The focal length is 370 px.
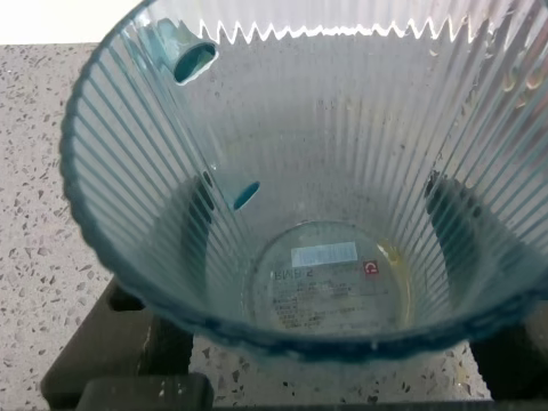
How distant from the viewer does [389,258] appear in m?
0.142

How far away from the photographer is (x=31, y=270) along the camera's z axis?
0.166m

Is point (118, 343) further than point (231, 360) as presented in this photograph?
No

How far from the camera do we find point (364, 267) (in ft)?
0.466

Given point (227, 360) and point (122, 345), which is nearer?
point (122, 345)

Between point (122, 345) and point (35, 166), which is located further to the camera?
point (35, 166)

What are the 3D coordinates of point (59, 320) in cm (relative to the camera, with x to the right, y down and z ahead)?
(-8.7, 4.7, 15.3)

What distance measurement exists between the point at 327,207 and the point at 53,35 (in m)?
0.222

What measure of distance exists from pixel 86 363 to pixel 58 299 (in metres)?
0.106

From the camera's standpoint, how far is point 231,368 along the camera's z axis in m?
0.139

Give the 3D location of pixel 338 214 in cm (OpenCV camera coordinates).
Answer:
(2.7, 0.4, 15.2)

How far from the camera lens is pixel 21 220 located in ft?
0.589

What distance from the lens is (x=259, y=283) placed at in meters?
0.144

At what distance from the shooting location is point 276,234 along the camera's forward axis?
15.3 centimetres

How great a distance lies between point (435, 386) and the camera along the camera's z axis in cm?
13.0

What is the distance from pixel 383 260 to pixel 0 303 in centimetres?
16.0
